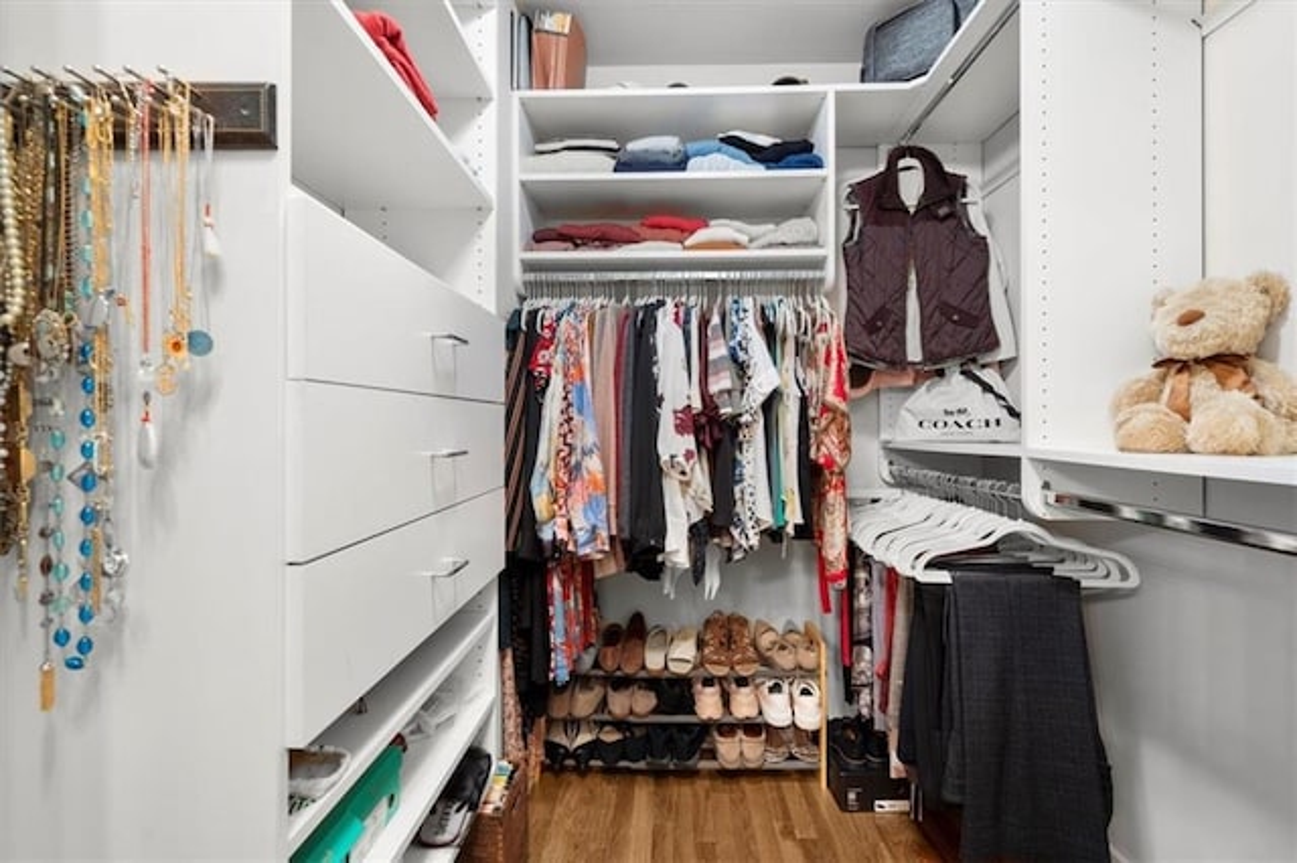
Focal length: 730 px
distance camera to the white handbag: 1.65 metres.
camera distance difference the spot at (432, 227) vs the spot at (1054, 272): 0.26 metres.
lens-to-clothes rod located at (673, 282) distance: 1.76 metres.
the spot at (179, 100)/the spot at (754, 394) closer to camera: The spot at (179, 100).
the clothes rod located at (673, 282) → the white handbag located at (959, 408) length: 0.72 metres.
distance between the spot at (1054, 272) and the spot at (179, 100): 1.22 metres.
